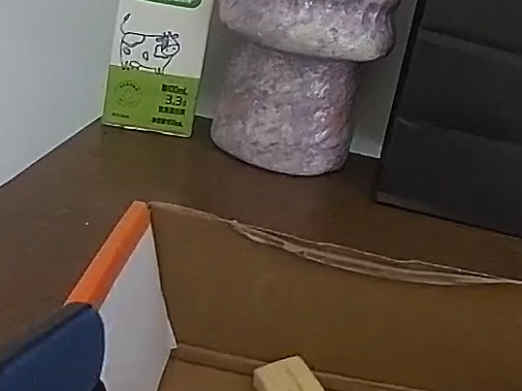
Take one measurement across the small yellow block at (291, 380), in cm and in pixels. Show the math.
True size: about 2.7 cm
Opposite edges: (252, 375), (320, 384)
Size in pixels = sqrt((320 - 252)^2 + (384 - 375)^2) = 69 px
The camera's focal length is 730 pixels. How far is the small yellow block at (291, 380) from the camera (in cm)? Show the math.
Distance = focal length * true size / size in pixels = 730 * 2.7 / 69 = 28.6 cm
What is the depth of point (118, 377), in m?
0.226
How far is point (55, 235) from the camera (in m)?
0.375
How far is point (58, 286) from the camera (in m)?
0.331
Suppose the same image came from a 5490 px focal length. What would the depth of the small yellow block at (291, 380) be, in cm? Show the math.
Distance = focal length * true size / size in pixels = 5490 * 2.7 / 69 = 214.8 cm
